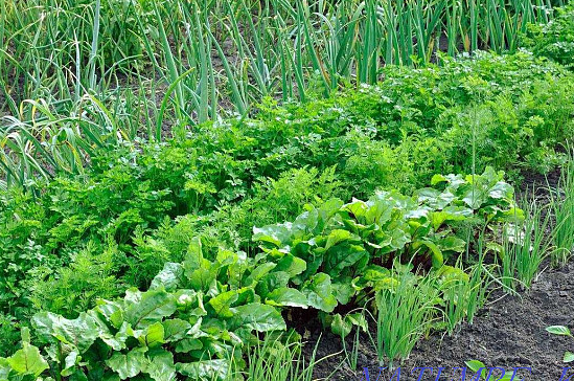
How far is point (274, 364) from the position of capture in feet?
7.81

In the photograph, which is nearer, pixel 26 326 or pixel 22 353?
pixel 22 353

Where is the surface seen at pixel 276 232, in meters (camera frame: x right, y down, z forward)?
(-0.03, 0.14, 2.85)

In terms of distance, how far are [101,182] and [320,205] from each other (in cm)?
82

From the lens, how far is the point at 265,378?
2348 mm

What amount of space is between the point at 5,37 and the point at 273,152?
2739 millimetres

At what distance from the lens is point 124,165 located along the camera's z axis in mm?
3239

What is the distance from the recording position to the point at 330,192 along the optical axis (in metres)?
3.21

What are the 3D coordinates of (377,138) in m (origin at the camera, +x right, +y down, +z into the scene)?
(0.40, -0.23, 3.83)

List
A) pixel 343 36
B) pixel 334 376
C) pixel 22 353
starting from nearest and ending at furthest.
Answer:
1. pixel 22 353
2. pixel 334 376
3. pixel 343 36

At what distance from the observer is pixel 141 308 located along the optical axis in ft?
7.88

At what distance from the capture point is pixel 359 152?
3.36 metres

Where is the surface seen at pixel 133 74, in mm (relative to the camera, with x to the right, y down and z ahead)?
(-968, -727, 5401)

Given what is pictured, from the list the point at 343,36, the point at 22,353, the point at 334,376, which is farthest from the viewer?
the point at 343,36

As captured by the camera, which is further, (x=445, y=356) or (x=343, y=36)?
(x=343, y=36)

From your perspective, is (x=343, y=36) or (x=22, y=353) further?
(x=343, y=36)

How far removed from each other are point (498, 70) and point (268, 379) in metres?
2.30

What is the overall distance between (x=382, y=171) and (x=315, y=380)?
1.11m

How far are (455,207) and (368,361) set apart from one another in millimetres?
699

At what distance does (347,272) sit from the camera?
9.42 ft

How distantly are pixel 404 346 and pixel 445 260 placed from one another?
1.79 feet

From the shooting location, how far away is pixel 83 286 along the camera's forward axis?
265 centimetres

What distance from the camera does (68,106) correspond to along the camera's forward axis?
4.07 metres
